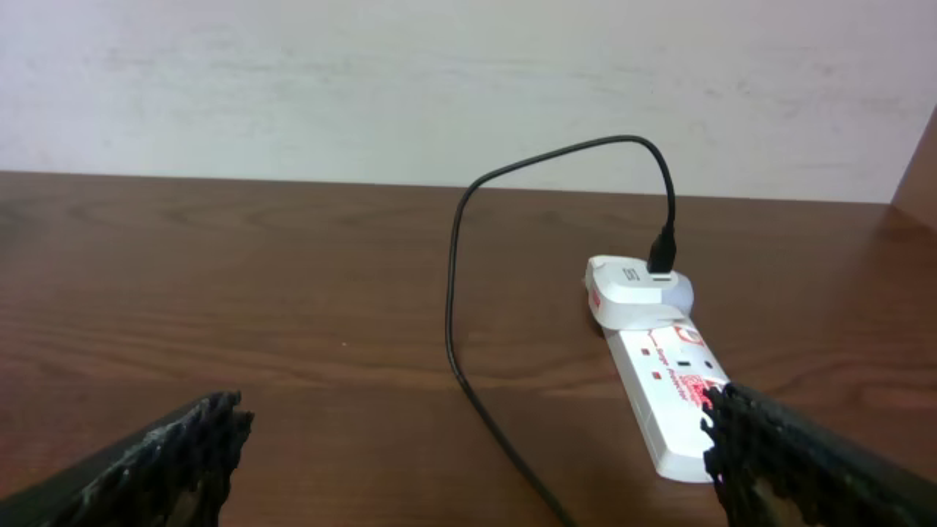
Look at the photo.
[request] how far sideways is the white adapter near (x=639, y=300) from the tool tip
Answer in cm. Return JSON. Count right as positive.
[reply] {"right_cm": 12.2}
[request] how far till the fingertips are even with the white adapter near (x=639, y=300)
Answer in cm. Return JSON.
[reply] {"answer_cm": 22.1}
